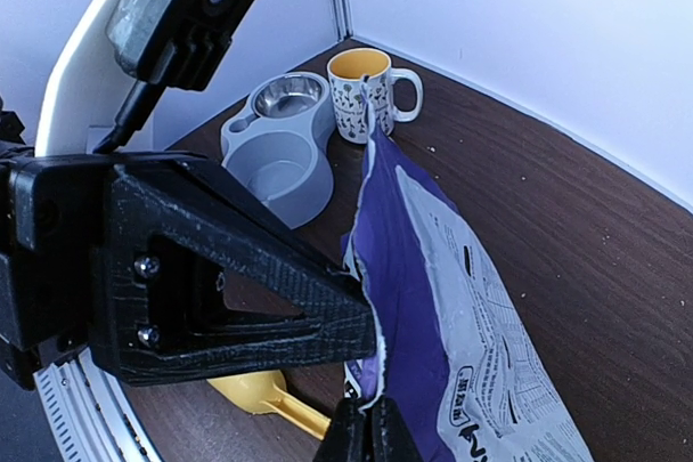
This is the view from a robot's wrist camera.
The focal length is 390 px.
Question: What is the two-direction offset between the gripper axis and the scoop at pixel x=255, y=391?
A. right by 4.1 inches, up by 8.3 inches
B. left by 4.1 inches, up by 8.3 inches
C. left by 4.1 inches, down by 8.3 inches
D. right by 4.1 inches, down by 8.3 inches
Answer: C

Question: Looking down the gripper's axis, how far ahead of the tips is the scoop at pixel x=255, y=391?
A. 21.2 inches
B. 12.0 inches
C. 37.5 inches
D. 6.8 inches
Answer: D

